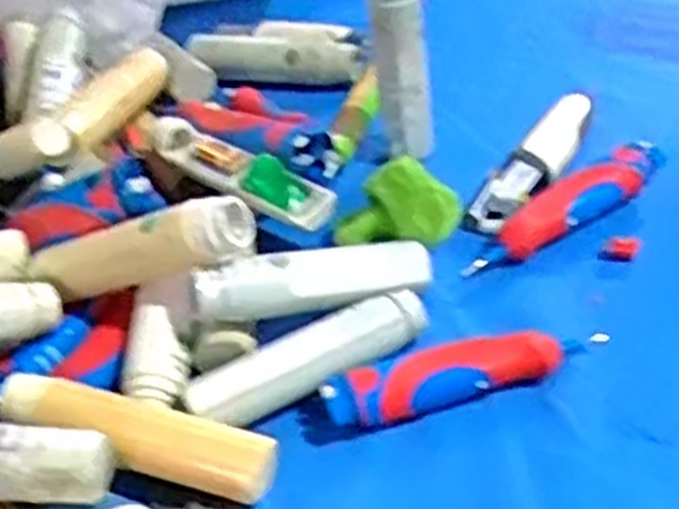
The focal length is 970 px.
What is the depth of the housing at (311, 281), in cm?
54.1
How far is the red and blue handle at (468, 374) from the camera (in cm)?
51.4
